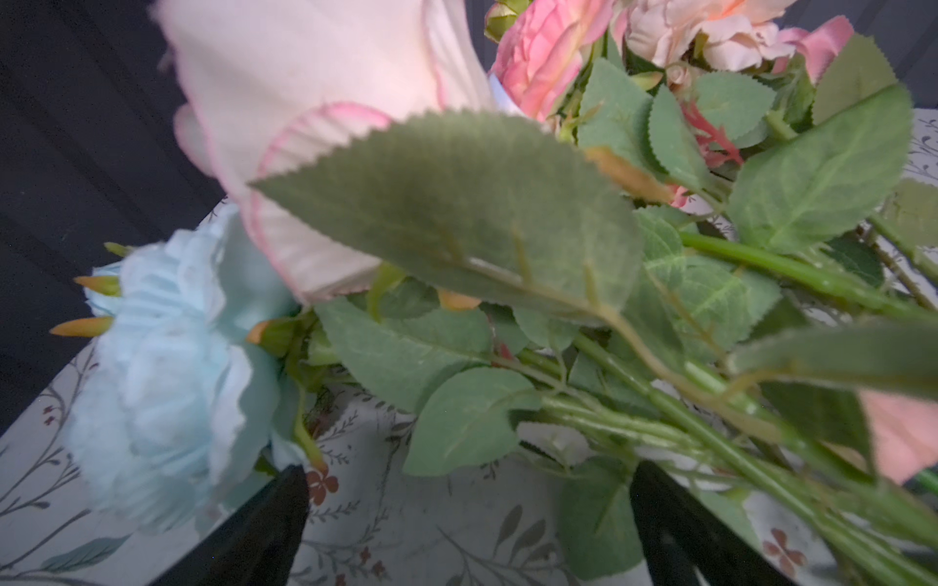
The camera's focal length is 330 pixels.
Which of the stem at (835, 285) or the pale blue bloom at (183, 406) has the larger y coordinate if y increases upward in the image?
Answer:
The stem.
If the wrist turned the camera toward the pale blue bloom at (183, 406), would it be turning right or left?
Answer:
Left.
As the camera sees it, on which side, right or left, is the pale blue bloom at (183, 406) free to be touched without a sideways swipe also catching the stem at (835, 285)?
Answer:
Left.
Viewing this photo on a small screen that starts at the top and scrolls down, which of the stem at (835, 285) or the pale blue bloom at (183, 406) comes into view last?
Answer:
The pale blue bloom.
If the next step is backing off from the stem at (835, 285), which way, right or left in the camera image, should the gripper head?
Answer:
Left.
